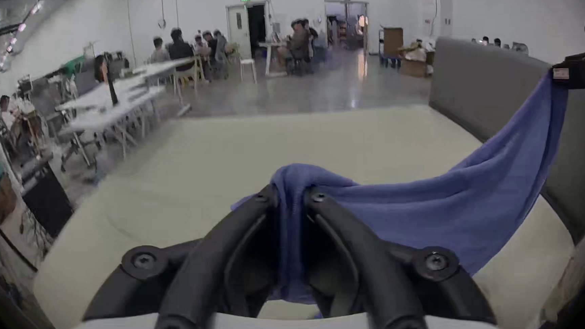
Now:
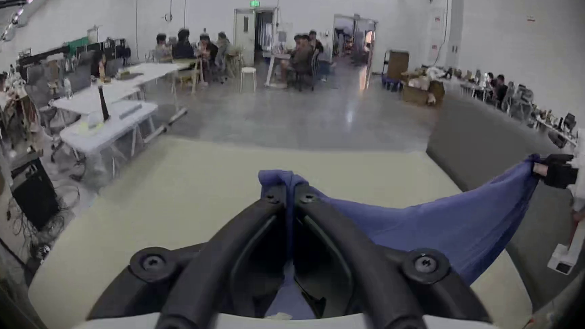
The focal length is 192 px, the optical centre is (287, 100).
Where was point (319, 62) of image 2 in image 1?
[315, 48]
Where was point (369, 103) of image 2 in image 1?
[369, 79]
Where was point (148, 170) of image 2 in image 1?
[159, 146]
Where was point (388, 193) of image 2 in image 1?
[398, 138]
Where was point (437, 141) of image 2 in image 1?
[439, 90]
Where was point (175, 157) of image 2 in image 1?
[185, 132]
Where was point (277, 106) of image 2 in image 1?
[279, 91]
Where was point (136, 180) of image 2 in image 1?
[148, 156]
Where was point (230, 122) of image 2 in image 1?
[236, 109]
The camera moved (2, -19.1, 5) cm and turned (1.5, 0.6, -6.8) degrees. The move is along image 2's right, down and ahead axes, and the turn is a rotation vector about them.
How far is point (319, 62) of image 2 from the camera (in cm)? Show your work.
Same point in image 1: (315, 48)
Lens distortion: small
Without the rotation = (315, 48) rotated by (-1.5, -0.6, 6.8) degrees = (318, 57)
Disparity in y = 57 - 62 = -5 px, too small to triangulate
Estimated depth ≈ 570.1 cm
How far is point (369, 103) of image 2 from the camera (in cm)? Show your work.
Same point in image 1: (369, 79)
Lens distortion: small
Without the rotation = (369, 79) rotated by (-1.5, -0.6, 6.8) degrees = (368, 94)
Disparity in y = 94 - 103 = -9 px, too small to triangulate
Estimated depth ≈ 381.2 cm
